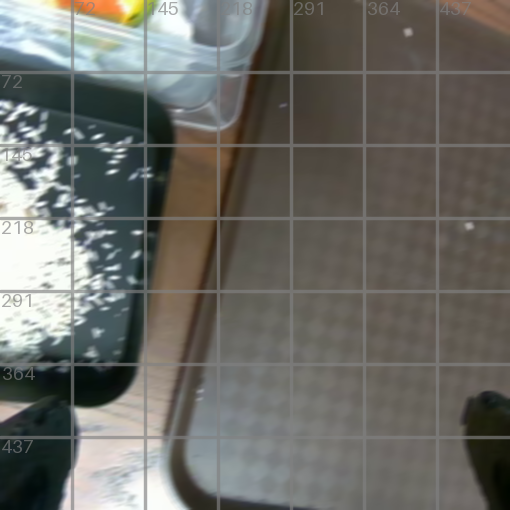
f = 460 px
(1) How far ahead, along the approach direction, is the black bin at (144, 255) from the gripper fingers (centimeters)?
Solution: 20.8 cm
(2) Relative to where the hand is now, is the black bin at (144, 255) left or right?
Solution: Left
